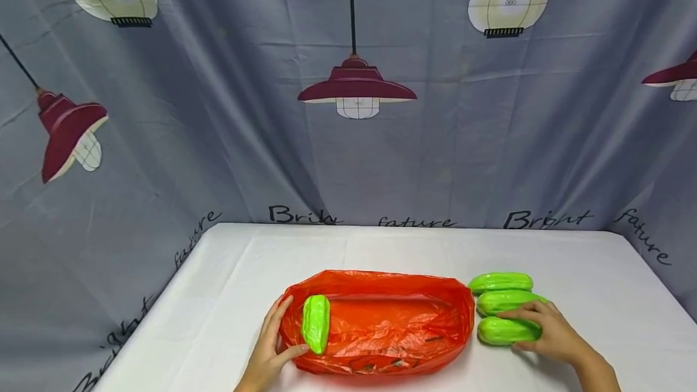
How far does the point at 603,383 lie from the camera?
404 mm

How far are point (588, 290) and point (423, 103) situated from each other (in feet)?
1.718

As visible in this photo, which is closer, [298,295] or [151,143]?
[298,295]

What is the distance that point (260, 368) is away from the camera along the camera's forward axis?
491mm

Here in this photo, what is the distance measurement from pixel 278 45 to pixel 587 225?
793 millimetres

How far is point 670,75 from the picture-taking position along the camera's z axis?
56.7 cm

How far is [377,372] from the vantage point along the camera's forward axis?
19.07 inches

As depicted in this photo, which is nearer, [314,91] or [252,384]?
[252,384]

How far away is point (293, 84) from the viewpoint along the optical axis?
617 mm

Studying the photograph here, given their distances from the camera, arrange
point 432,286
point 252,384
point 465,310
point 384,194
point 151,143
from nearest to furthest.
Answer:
point 252,384 → point 465,310 → point 432,286 → point 151,143 → point 384,194

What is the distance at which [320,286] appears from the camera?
24.67 inches

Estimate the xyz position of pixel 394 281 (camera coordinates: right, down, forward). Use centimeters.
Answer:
(8.0, 16.5, 59.9)

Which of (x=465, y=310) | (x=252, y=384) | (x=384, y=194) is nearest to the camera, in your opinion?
(x=252, y=384)

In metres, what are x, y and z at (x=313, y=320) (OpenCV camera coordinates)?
(-0.056, 0.228, 0.580)

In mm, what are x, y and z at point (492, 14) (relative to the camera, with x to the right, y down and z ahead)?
(222, -307, 531)

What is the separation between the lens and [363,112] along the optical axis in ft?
2.105

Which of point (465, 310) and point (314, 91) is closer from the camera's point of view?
point (465, 310)

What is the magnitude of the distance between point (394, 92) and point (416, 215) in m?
0.336

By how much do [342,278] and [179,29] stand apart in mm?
501

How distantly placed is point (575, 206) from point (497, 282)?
314 millimetres

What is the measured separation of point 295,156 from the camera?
2.398 ft

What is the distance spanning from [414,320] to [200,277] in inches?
17.27

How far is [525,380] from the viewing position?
507 millimetres
